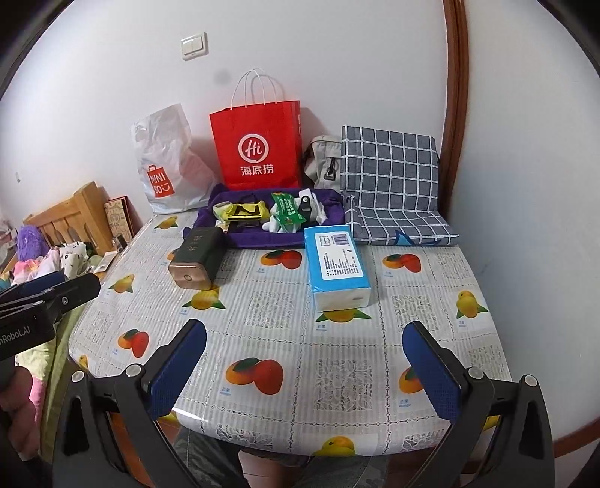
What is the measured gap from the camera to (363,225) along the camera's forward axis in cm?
49.7

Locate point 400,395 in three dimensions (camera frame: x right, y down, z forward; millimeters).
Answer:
(130, 190, 253)

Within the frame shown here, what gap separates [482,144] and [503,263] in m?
0.333

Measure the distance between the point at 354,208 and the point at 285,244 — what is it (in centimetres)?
18.2

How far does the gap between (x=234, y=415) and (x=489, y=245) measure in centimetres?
69.0

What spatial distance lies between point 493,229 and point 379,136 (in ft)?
1.293

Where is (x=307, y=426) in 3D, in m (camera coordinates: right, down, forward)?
(0.004, 0.216, 0.234)

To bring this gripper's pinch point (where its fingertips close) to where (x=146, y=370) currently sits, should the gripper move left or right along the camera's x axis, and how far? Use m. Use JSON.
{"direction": "left", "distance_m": 0.059}

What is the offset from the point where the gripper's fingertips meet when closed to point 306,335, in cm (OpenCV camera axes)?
(0.1, 8.4, 20.8)

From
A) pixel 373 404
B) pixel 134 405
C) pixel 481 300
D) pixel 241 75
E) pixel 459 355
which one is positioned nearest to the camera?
pixel 134 405

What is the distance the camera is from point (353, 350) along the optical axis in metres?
0.314

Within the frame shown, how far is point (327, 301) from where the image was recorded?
34.8cm

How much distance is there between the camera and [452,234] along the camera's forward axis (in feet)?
1.498

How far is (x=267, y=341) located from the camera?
331 millimetres

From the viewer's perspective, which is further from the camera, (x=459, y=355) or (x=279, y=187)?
(x=279, y=187)

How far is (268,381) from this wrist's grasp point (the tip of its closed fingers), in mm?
213

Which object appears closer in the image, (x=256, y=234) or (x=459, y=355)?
(x=459, y=355)

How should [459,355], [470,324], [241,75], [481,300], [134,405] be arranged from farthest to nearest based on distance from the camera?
[241,75] > [481,300] > [470,324] > [459,355] > [134,405]

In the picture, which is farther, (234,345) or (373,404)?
(234,345)

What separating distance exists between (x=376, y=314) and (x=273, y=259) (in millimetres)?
228

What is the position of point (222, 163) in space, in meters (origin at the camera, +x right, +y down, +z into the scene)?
(-0.239, -0.267, 0.602)

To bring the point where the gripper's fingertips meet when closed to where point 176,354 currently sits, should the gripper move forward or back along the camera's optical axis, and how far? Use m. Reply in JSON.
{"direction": "back", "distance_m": 0.053}

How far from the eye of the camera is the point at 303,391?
0.272 meters

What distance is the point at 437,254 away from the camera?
455 millimetres

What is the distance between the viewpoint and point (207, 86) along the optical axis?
530 millimetres

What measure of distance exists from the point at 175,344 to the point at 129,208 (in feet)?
3.547

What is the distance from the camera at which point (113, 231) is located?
2.706 feet
